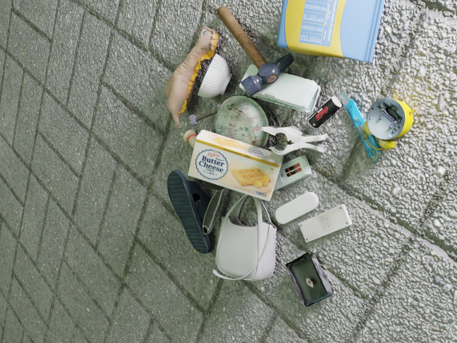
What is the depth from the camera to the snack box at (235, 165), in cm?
103.9
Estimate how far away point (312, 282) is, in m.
1.040
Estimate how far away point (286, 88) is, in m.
0.971
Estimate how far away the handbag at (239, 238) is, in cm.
114.2
